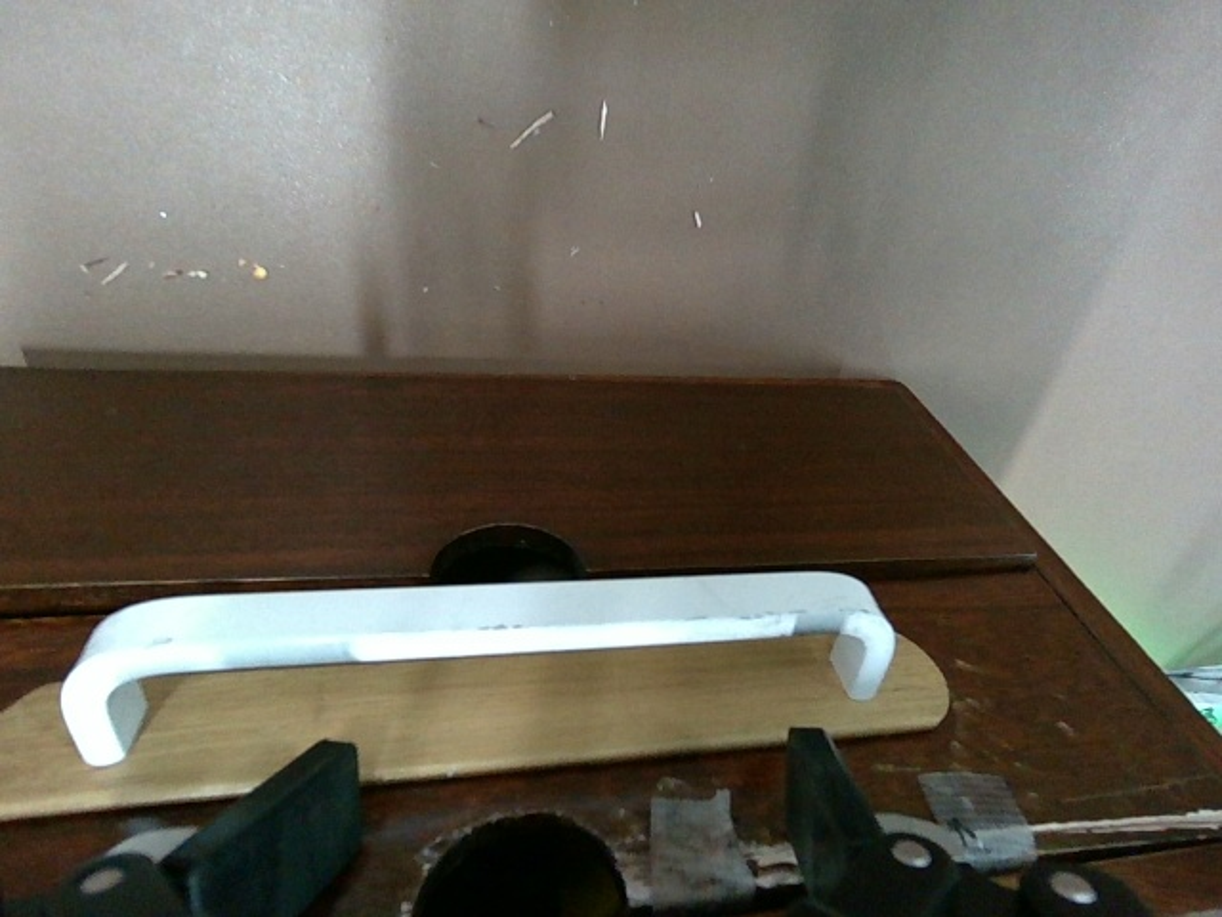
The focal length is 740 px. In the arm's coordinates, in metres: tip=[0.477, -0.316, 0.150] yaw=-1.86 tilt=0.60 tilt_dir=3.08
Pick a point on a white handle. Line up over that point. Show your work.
White handle: pixel (417, 621)
Spot straight below the gripper: (525, 382)
Error right in the picture ≈ -0.025 m
Error up in the picture ≈ 0.044 m, after correcting for the viewing angle (in raw pixels, the point is below the landing spot)
Picture right, in the arm's axes = (cos(yaw), sin(yaw)) = (cos(-1.86), sin(-1.86)) = (-0.285, -0.958)
Picture up, in the arm's axes = (-sin(yaw), cos(yaw)) = (0.958, -0.285)
Move = error right × picture right + error up × picture up = -0.025 × (-0.285, -0.958) + 0.044 × (0.958, -0.285) = (0.049, 0.011) m
New position = tip + move = (0.477, -0.316) + (0.049, 0.011) = (0.526, -0.305) m
Length of the move = √(0.049² + 0.011²) = 0.050 m
Lined up before moving (within 0.02 m)? 0.050 ≥ 0.02, so no
